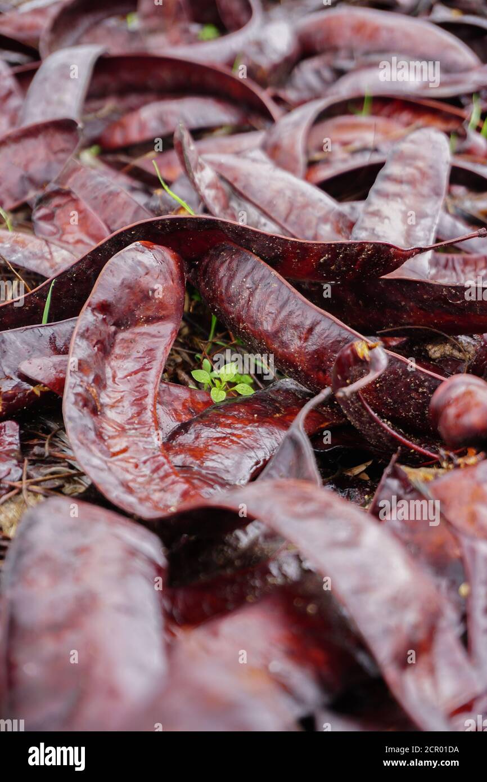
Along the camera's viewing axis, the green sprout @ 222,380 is 31 cm out.
